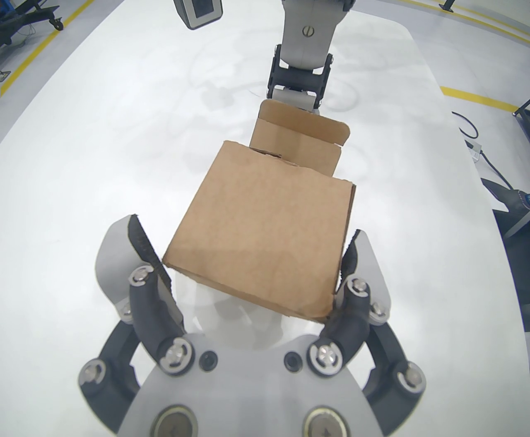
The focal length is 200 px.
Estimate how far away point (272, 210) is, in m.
0.101
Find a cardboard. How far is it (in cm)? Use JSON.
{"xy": [260, 234], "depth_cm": 9.5}
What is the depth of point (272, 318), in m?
0.152
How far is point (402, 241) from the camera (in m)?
0.187
